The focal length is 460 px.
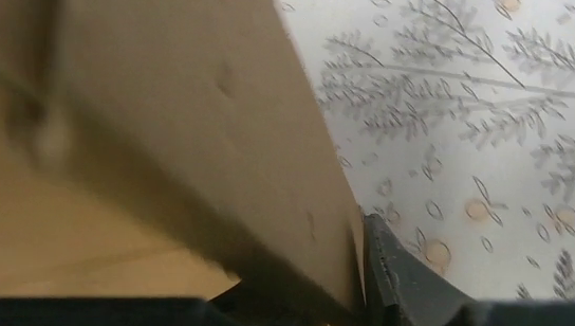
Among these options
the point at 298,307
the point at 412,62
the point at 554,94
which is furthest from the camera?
the point at 412,62

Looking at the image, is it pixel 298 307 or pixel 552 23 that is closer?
pixel 298 307

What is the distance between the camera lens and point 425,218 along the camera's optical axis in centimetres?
18.8

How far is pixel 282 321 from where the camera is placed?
6.7 cm

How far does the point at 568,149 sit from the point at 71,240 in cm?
21.2

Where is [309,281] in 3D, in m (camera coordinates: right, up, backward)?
(0.004, -0.023, -0.088)

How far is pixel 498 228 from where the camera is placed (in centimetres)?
17.3

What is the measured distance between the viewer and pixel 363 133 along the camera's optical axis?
21.4cm

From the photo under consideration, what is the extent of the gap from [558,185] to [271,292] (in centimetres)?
13.9

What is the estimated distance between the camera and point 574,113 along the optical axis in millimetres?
170

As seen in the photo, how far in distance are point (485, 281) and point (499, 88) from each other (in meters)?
0.082

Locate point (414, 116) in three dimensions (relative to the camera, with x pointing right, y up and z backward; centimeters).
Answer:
(5.8, 2.1, -20.4)

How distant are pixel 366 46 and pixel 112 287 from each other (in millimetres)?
162

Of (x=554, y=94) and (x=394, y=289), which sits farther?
(x=554, y=94)

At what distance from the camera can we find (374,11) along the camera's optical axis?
0.757 feet

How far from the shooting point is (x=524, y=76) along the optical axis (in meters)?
0.184

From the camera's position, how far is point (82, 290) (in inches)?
8.35

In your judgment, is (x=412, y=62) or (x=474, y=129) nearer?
(x=474, y=129)

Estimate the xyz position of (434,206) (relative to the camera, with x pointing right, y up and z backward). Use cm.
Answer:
(6.3, -1.9, -18.8)

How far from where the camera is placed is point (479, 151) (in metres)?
0.185

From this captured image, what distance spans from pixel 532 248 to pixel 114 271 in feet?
0.573

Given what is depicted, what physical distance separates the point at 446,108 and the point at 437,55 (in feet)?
0.091

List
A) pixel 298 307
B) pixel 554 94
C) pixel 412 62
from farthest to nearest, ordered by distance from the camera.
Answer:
pixel 412 62 > pixel 554 94 > pixel 298 307
